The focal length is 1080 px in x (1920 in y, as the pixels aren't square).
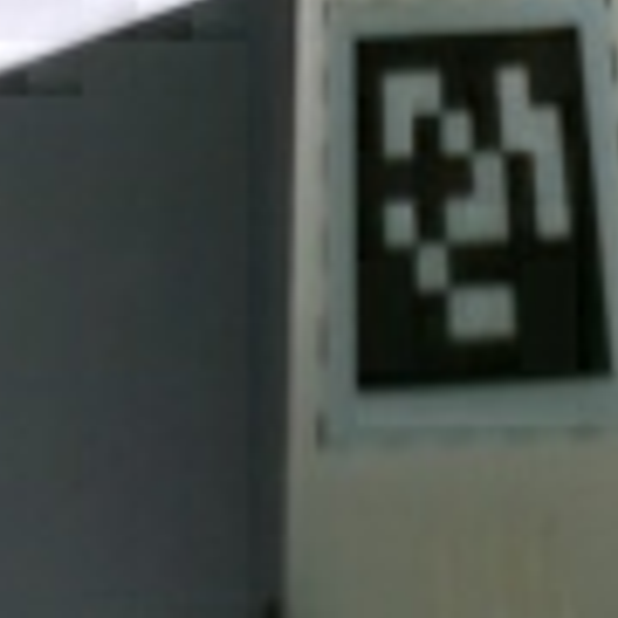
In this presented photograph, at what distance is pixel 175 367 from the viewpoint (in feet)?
1.10

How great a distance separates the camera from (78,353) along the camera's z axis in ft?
1.10

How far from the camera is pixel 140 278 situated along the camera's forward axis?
322 mm

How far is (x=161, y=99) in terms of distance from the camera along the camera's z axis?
296 mm

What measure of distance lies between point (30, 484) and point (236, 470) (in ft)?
0.21

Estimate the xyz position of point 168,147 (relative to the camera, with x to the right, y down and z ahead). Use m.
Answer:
(-0.038, -0.025, 0.302)

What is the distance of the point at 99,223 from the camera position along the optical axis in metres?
0.31

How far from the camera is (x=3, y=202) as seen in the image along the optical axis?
311 millimetres

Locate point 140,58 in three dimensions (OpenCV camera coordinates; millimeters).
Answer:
(-44, -37, 290)

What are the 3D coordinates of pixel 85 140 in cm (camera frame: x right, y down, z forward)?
(-6.0, -2.6, 30.2)

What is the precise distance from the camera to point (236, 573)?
377 mm

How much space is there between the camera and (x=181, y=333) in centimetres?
33.1

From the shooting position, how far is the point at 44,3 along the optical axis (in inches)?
9.63
